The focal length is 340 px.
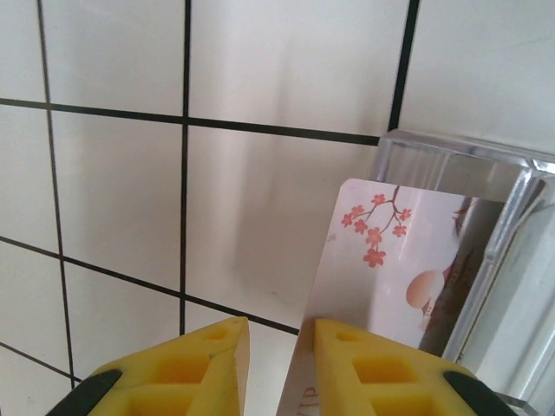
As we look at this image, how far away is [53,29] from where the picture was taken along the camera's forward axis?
192 mm

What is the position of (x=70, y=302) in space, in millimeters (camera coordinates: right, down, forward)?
(-145, 65, 241)

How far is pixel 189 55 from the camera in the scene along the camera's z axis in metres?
0.165

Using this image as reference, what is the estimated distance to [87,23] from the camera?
182 mm

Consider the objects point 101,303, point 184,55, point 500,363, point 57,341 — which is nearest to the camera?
point 500,363

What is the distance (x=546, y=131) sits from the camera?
12.0cm

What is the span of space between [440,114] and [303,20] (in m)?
0.068

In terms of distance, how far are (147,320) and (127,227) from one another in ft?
0.199

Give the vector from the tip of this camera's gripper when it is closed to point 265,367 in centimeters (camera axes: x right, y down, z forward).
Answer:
(-0.7, 5.3, 9.5)

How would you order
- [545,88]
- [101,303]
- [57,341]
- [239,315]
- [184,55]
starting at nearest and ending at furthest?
[545,88]
[184,55]
[239,315]
[101,303]
[57,341]

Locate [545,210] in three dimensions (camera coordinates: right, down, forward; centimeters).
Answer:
(9.8, 0.0, 12.3)

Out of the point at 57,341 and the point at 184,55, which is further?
the point at 57,341

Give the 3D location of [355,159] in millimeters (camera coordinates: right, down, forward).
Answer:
(34, -21, 146)

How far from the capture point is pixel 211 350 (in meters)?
0.072

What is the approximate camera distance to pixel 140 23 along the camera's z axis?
17.0 centimetres

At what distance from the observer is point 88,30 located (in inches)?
7.20

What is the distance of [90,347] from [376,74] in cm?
25.5

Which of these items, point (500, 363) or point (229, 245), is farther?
point (229, 245)

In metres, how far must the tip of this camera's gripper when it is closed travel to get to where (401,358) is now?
0.035

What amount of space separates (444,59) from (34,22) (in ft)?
0.720

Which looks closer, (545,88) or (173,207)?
(545,88)

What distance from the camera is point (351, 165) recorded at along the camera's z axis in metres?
0.147

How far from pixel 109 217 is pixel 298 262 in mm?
121

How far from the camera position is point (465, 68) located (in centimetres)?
12.4

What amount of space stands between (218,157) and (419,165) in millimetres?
93

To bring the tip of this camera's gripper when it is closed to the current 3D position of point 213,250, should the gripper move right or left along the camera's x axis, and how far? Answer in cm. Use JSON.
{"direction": "left", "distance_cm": 3.5}

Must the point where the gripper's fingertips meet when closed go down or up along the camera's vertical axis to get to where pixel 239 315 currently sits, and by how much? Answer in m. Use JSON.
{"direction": "down", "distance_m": 0.023}
